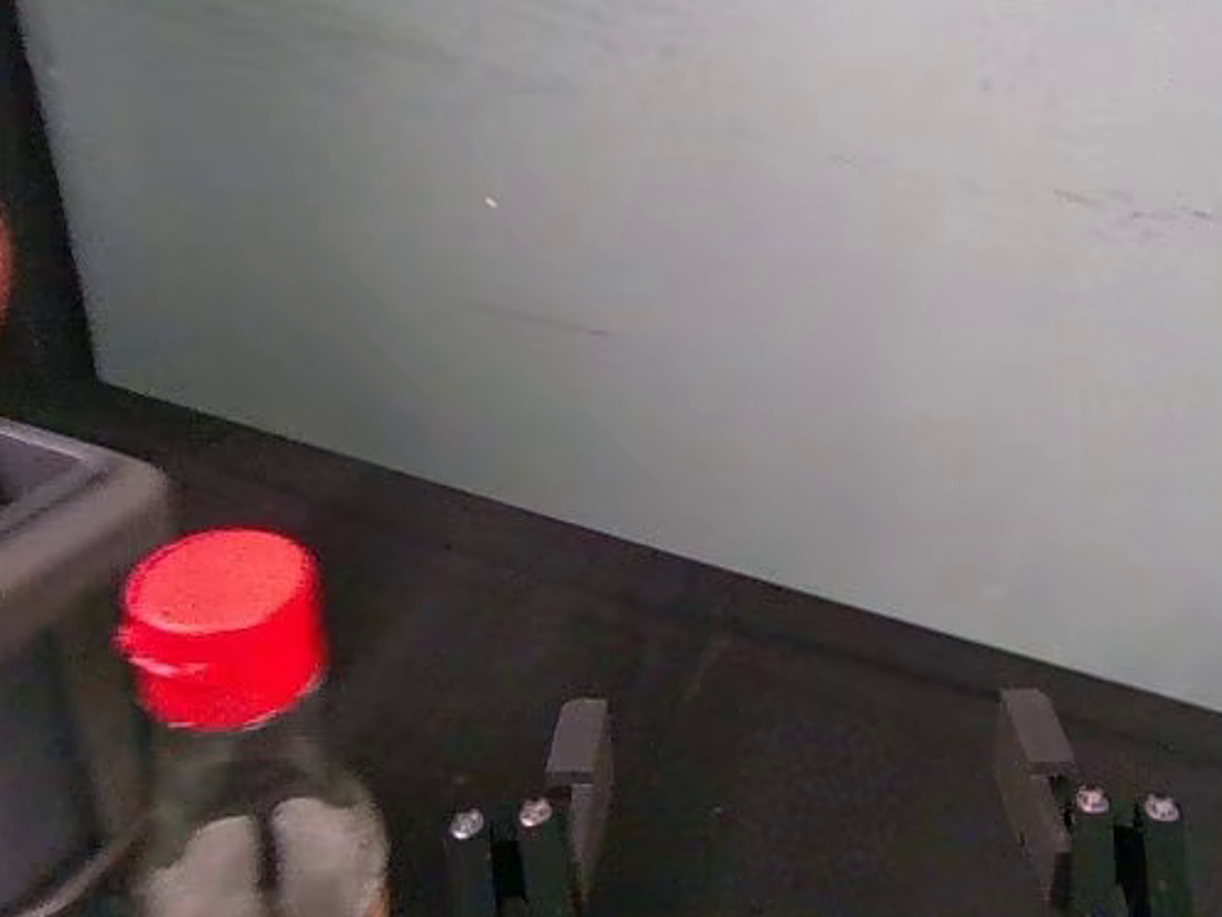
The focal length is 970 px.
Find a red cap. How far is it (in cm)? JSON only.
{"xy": [222, 627], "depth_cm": 15.8}
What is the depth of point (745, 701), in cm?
39.0
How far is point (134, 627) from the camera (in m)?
0.159
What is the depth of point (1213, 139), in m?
0.609
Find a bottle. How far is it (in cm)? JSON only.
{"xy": [264, 849], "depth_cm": 18.4}
